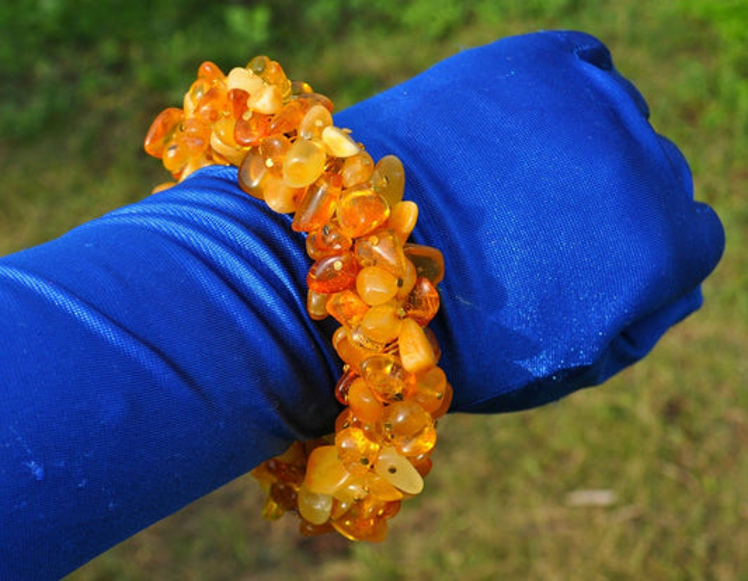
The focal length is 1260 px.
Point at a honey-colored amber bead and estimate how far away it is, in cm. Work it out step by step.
Pixel: (317, 204)
Edges: (299, 230), (337, 176)
Size in pixels = sqrt((337 - 299)**2 + (230 - 176)**2) = 66 px
Actual size ~ 1.2 cm
Depth = focal length * actual size / size in pixels = 1260 * 1.2 / 66 = 22.9 cm
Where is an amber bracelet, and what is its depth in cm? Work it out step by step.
Pixel: (338, 288)
Edges: (258, 56), (385, 536)
Size in pixels = sqrt((385 - 258)**2 + (536 - 56)**2) = 497 px
Actual size ~ 8.9 cm
Depth = focal length * actual size / size in pixels = 1260 * 8.9 / 497 = 22.6 cm
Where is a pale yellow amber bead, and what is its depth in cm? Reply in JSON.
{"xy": [414, 347], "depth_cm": 22.1}
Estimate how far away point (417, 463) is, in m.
0.238
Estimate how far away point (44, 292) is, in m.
0.204
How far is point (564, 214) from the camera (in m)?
0.232
